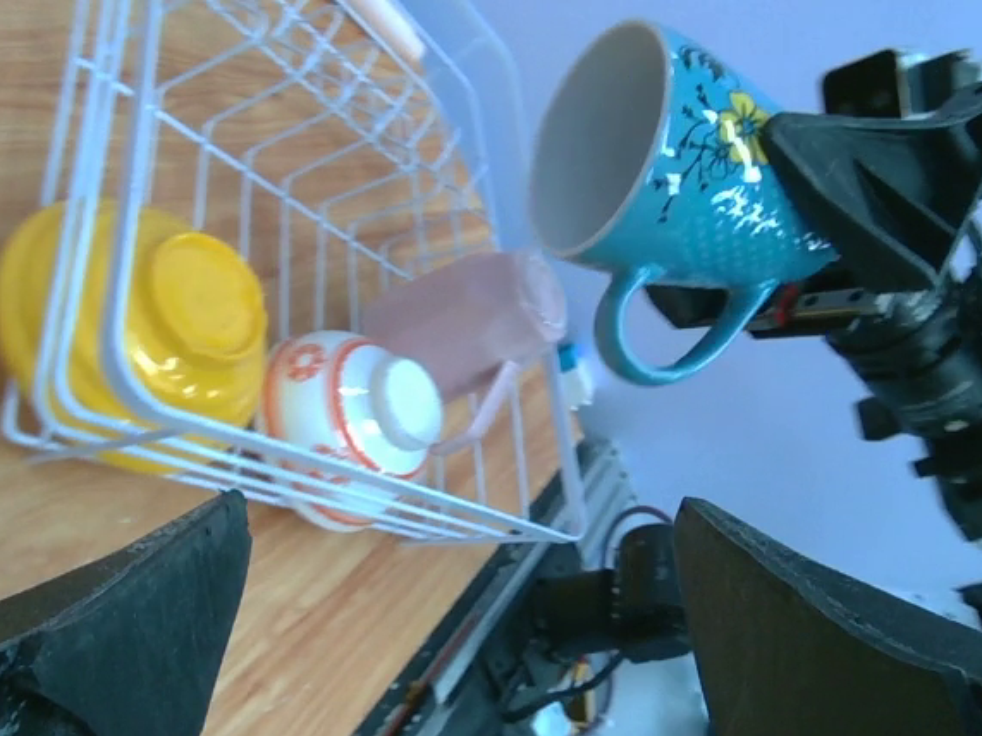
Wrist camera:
Q1. Hey, how wide's the blue mug? Tell me briefly.
A1. Around 7cm, I'd say.

Q2. Give me the longest visible dimension of the blue mug. Tell me briefly.
A2. Best guess, 12cm.

